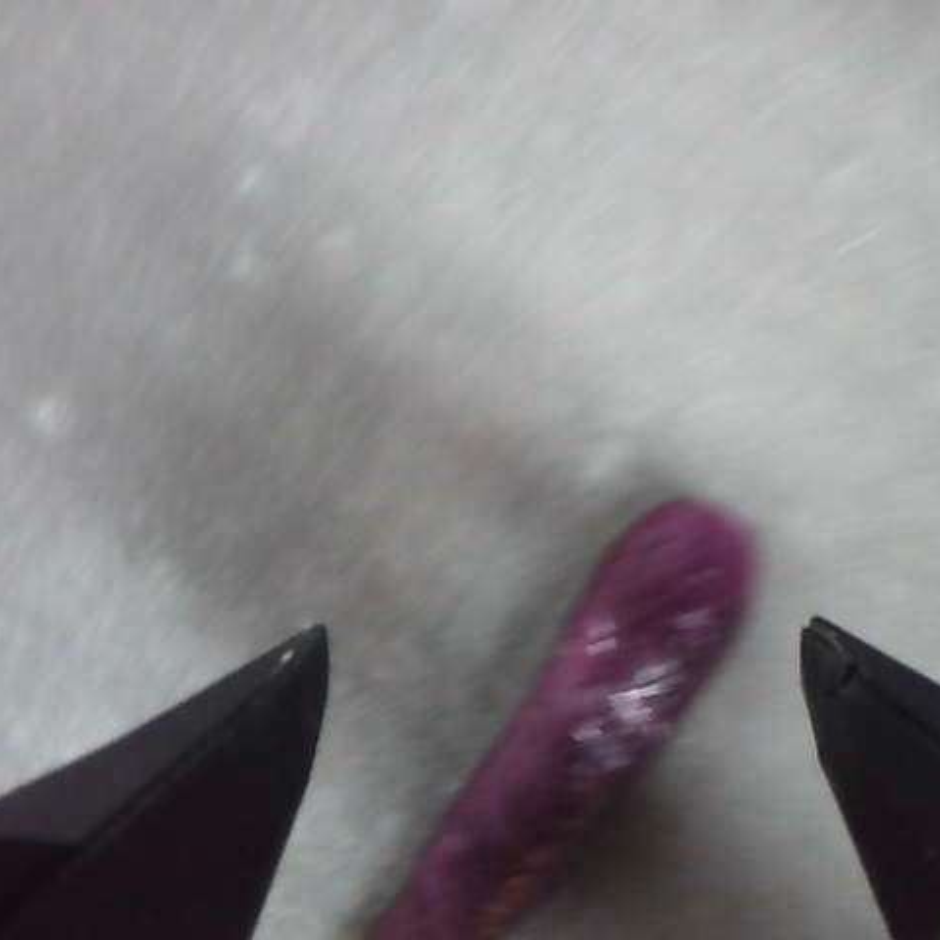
1. can u tell if the purple eggplant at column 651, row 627 is left or right of gripper
[1] right
[2] left
[1] right
2. Robot self-check: advance 10 cm in gripper direction; still short of the purple eggplant?
[1] Yes
[2] No
[2] No
